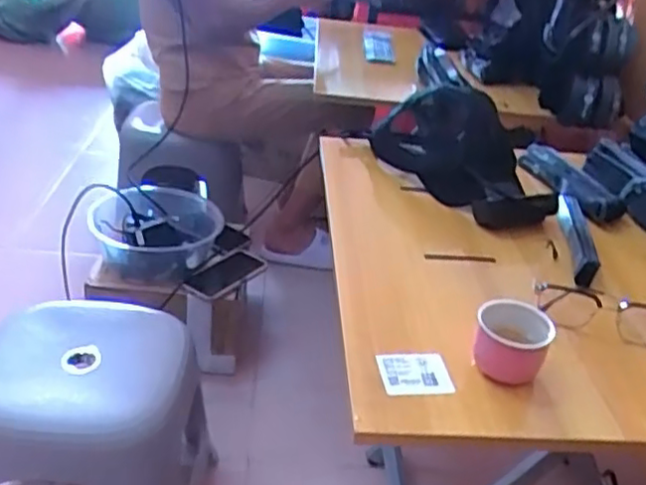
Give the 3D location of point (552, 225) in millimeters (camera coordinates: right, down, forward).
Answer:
(286, -22, 842)

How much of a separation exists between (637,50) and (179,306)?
94.9cm

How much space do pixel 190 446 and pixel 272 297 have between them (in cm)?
45.6

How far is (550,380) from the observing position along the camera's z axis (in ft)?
1.92

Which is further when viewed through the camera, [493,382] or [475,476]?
[475,476]

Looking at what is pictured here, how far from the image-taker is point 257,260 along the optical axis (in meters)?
1.36

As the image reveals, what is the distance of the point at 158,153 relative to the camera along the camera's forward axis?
163.6 cm

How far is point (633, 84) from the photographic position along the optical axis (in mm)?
1261

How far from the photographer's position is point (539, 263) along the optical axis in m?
0.77

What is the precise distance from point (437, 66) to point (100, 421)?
90.5 centimetres

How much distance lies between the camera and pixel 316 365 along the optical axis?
3.981ft

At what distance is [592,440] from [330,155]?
0.61 m

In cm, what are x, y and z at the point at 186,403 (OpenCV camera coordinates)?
(-20.9, 24.6, 103.0)

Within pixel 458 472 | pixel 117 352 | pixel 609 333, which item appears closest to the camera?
pixel 609 333

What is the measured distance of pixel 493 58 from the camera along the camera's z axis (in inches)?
56.35

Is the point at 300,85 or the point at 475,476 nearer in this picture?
the point at 475,476

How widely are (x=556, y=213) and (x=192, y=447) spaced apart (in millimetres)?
663

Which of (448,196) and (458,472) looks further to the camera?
(458,472)

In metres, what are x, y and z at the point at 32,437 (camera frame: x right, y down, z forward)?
(-0.324, 0.218, 0.750)

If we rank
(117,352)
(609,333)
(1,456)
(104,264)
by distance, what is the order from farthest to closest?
1. (104,264)
2. (117,352)
3. (1,456)
4. (609,333)

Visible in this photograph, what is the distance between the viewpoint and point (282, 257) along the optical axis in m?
1.63

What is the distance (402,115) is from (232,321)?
490 mm

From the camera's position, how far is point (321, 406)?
114.6cm
